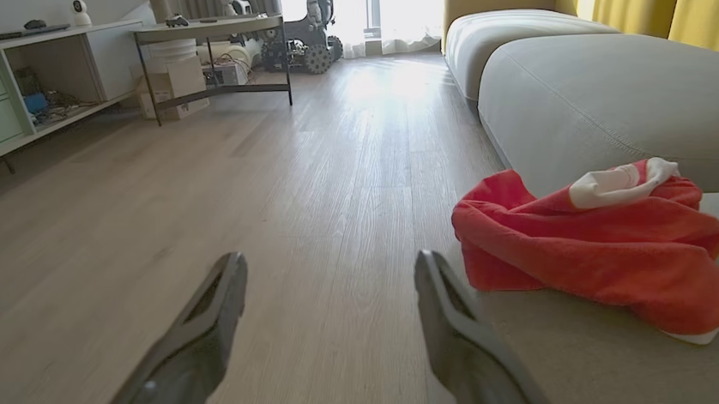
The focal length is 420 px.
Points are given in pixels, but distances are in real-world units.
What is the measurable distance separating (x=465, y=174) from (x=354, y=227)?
18.32 inches

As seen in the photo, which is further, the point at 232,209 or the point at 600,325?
the point at 232,209

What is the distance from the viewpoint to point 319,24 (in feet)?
10.944

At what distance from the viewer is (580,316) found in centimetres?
32.2

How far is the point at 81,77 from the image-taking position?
2.035 m

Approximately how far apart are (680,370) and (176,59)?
254.8cm

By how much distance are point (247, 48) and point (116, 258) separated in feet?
9.287

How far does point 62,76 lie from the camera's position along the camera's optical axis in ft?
6.705

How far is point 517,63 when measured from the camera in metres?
1.279

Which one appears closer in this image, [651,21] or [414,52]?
[651,21]

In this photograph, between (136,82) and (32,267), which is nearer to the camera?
(32,267)

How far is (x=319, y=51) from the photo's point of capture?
131.68 inches

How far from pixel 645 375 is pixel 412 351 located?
526 mm

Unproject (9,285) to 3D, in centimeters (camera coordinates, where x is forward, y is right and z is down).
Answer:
(102.0, -89.1, 21.4)

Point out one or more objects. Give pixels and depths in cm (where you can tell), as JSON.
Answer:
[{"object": "dark-framed table", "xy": [204, 59]}, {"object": "cushion", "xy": [679, 394], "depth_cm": 25.6}]

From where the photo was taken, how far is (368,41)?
3.926 meters

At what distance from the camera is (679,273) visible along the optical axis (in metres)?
0.278

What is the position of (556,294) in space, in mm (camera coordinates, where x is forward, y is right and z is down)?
(345, 151, 72)
